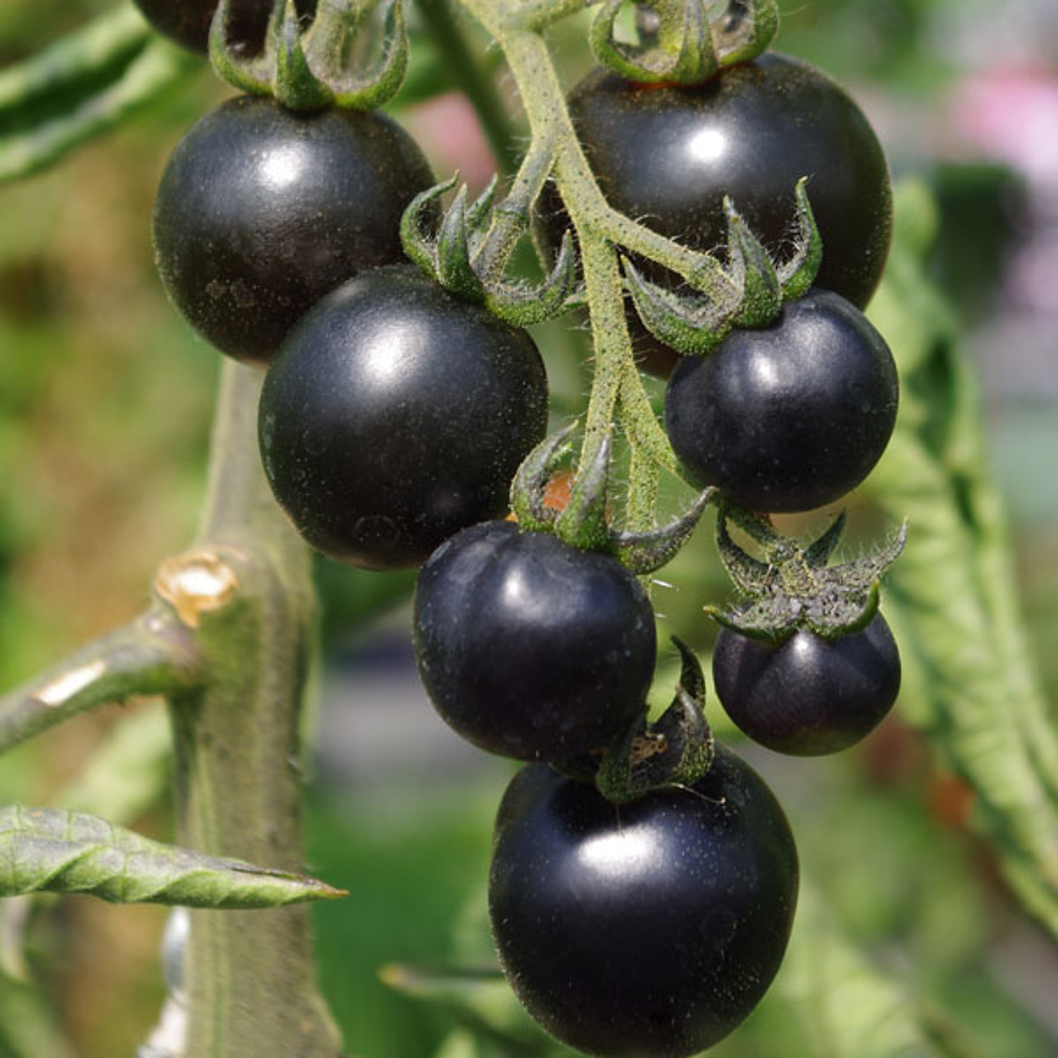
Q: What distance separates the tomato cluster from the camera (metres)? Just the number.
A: 0.223
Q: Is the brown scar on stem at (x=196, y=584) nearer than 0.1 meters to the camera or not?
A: No.
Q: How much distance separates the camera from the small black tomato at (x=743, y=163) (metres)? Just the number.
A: 0.254
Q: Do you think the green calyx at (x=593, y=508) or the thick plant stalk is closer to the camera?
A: green calyx
